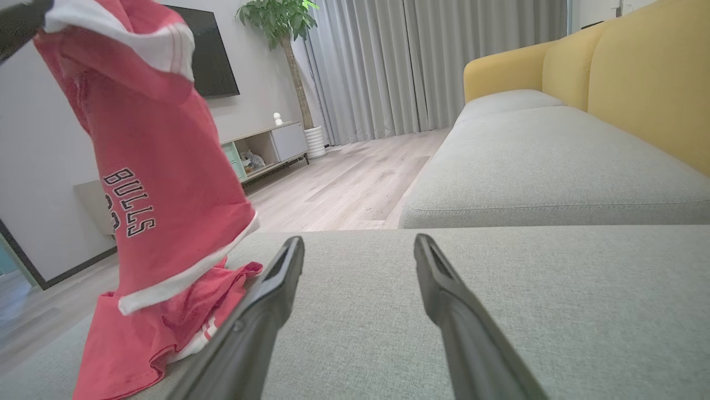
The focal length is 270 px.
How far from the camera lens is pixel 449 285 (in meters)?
0.08

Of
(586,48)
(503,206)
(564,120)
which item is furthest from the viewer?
(586,48)

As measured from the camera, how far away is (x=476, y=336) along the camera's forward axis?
6.7 centimetres

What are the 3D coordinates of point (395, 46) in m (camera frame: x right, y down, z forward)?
(0.454, -2.033, 3.133)

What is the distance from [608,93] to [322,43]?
3.35 meters

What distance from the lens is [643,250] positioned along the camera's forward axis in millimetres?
274

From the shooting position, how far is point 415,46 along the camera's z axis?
3.06m

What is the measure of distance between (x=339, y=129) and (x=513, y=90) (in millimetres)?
2223

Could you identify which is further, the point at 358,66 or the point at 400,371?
the point at 358,66

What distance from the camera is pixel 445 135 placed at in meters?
2.84

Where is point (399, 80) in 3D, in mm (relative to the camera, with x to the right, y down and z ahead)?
(518, -1706, 3272)

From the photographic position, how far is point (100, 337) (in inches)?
11.22

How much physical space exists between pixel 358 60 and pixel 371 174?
2040 millimetres

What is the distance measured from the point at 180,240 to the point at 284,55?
11.661 feet

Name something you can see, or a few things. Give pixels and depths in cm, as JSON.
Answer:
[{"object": "jersey", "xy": [161, 184], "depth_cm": 25.7}, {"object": "yellow backrest", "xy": [648, 71], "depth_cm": 67.4}]

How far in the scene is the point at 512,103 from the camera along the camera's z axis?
61.30 inches

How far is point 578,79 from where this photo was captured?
121.1 centimetres

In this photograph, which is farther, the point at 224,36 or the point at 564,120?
the point at 224,36
